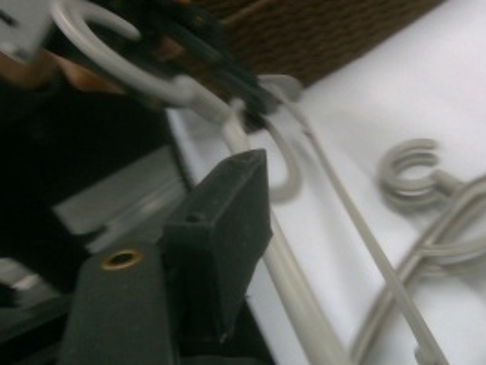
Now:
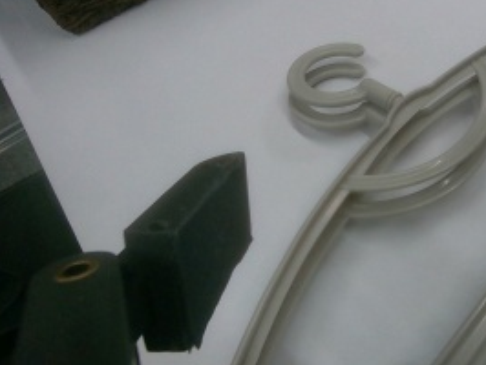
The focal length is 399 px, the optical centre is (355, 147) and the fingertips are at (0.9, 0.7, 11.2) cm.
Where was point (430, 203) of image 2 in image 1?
[485, 266]
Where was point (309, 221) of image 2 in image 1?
[391, 277]
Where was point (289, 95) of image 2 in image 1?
[380, 180]
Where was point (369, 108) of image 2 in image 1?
[439, 192]
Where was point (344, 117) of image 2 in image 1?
[420, 198]
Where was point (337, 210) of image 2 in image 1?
[412, 270]
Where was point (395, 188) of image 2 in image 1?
[457, 255]
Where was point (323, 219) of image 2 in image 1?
[401, 276]
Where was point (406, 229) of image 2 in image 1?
[467, 285]
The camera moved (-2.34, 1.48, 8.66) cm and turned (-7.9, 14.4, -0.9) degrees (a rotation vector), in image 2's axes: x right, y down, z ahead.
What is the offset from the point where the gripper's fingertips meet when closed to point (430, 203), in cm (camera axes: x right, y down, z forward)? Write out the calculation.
In image 1: (485, 266)
Lens distortion: small
With the camera's turn undone = (485, 266) rotated by (7.9, -14.4, 0.9) degrees = (377, 205)
Disparity in x = 377 - 430 = -53 px
Pixels from centre = 377 - 355 = 22 px
Depth = (focal length × move right - pixels from centre × move ahead) / disparity = (399 × (-2.34) - 22 × 8.66) / (-53) = (-933.66 - 190.52) / (-53) = -1124.18 / (-53) = 21.2 cm
Right of the camera = (x - centre x) × depth / focal length = (430 - 355) × 21.2 / 399 = 4.0 cm
Down from the camera = (y - centre y) × depth / focal length = (203 - 147) × 21.2 / 399 = 3.0 cm
Offset = (right, down, depth) - fingertips = (4.0, 3.0, 21.2) - (0.9, 0.7, 11.2) = (3.1, 2.3, 10.0) cm
Between the fingers? no
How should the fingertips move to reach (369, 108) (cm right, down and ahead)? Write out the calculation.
In image 1: (439, 192)
Lens distortion: small
With the camera's turn undone = (439, 192) rotated by (7.9, -14.4, 0.9) degrees = (337, 137)
Disparity in x = 337 - 369 = -32 px
Pixels from centre = 337 - 355 = -18 px
Depth = (focal length × move right - pixels from centre × move ahead) / disparity = (399 × (-2.34) - (-18) × 8.66) / (-32) = (-933.66 - (-155.88)) / (-32) = -777.78 / (-32) = 24.3 cm
Right of the camera = (x - centre x) × depth / focal length = (369 - 355) × 24.3 / 399 = 0.9 cm
Down from the camera = (y - centre y) × depth / focal length = (108 - 147) × 24.3 / 399 = -2.4 cm
Offset = (right, down, depth) - fingertips = (0.9, -2.4, 24.3) - (0.9, 0.7, 11.2) = (0.0, -3.1, 13.1) cm
Between the fingers? no
